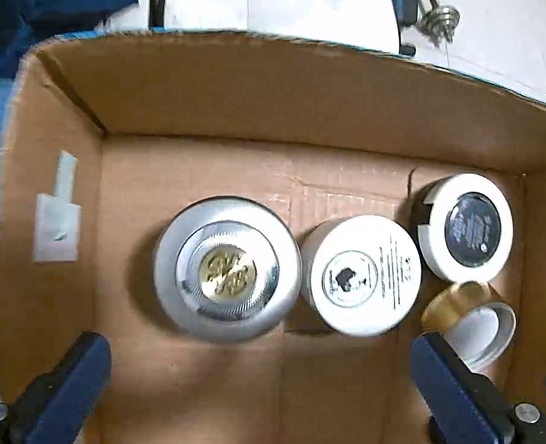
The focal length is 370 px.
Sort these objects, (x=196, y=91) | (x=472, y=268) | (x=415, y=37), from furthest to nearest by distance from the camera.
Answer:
(x=415, y=37), (x=472, y=268), (x=196, y=91)

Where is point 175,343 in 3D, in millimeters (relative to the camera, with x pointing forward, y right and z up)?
(228, -63, -80)

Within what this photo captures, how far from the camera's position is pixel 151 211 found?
0.745ft

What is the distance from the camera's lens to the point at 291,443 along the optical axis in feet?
0.777

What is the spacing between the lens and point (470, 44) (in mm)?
1124

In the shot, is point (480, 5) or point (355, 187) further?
point (480, 5)

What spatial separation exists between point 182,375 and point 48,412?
174 mm

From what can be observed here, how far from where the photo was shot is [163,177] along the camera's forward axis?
228mm

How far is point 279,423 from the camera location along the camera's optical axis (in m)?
0.236

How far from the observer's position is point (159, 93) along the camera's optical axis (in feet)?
0.563

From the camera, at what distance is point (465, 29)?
44.29 inches

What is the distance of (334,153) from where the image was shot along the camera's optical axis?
0.808 feet

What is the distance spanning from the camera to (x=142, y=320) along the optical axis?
0.736 feet

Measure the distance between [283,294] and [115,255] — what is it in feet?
0.367

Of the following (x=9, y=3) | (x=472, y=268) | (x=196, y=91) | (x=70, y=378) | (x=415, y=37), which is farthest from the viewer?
(x=415, y=37)

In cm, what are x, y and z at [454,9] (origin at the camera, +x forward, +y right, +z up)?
(98.9, 62.0, 71.7)

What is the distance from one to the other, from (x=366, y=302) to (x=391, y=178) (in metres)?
0.092

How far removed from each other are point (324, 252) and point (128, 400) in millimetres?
168

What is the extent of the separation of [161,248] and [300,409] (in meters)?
0.153

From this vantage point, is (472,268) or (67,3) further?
(67,3)

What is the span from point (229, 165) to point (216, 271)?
79mm

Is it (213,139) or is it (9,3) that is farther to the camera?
(9,3)

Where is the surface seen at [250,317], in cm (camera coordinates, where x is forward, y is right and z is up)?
(19.0, -1.2, -5.1)
